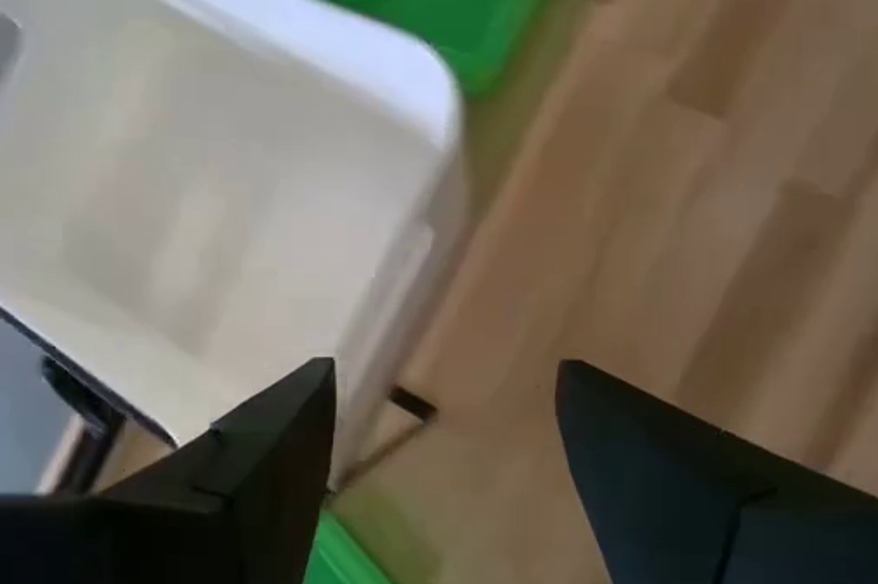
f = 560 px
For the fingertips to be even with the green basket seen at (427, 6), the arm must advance 0.28 metres.
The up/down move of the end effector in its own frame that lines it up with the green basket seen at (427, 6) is 0.10 metres up.
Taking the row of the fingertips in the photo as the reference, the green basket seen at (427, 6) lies above it.
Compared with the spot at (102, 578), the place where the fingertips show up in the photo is higher.
